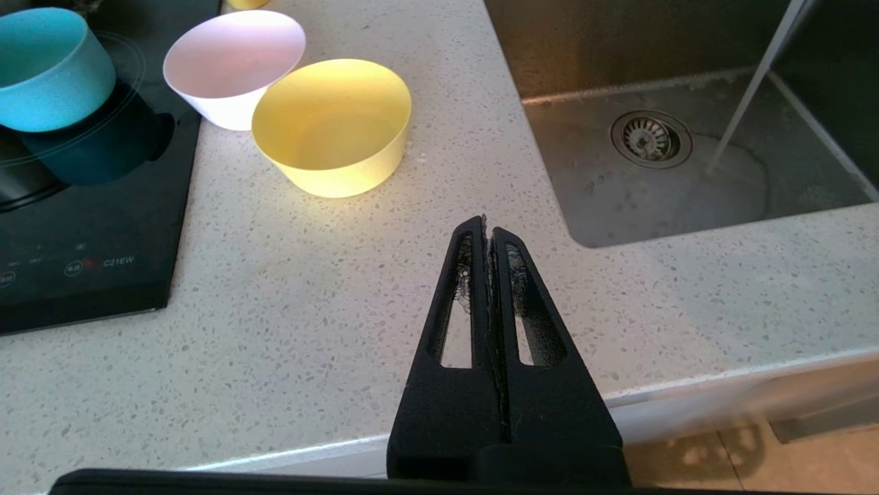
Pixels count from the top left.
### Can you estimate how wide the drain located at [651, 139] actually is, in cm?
11.4

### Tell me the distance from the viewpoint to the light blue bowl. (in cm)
34.9

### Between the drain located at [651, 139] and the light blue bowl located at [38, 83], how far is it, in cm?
70.1

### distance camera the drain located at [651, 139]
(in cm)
65.5

